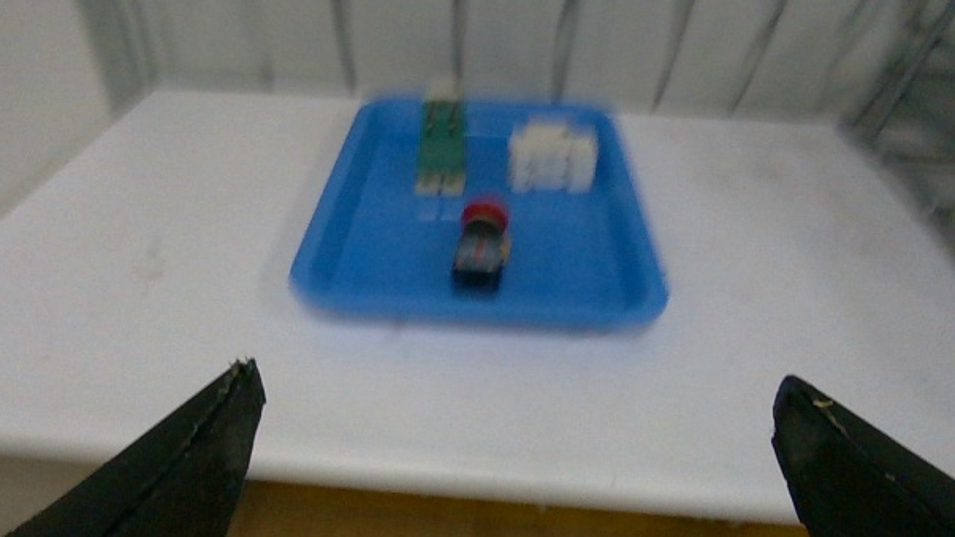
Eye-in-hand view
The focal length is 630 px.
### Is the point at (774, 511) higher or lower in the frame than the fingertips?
lower

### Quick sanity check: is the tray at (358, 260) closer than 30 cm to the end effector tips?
nope

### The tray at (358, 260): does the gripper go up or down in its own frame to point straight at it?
down

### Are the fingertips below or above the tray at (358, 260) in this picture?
below

